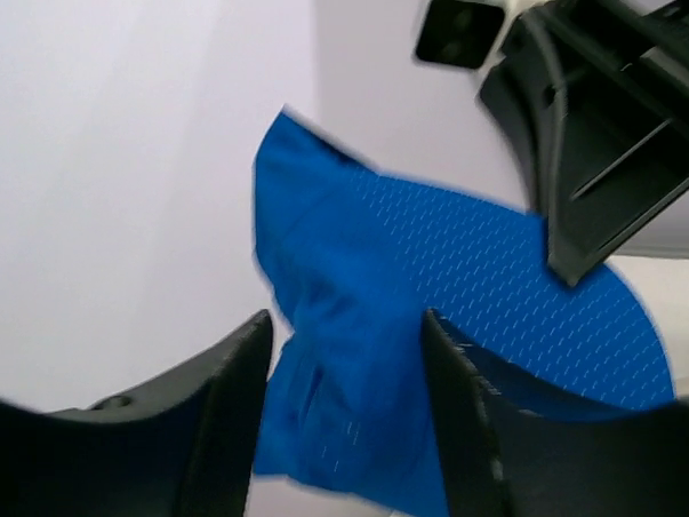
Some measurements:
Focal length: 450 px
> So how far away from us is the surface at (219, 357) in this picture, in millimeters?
approximately 102 mm
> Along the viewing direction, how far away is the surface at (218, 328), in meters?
approximately 0.557 m
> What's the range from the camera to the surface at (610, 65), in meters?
approximately 0.187 m
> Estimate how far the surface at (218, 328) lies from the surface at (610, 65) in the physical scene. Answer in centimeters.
approximately 48.8 cm
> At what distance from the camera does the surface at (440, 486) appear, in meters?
approximately 0.144 m
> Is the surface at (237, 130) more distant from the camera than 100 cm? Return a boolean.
false
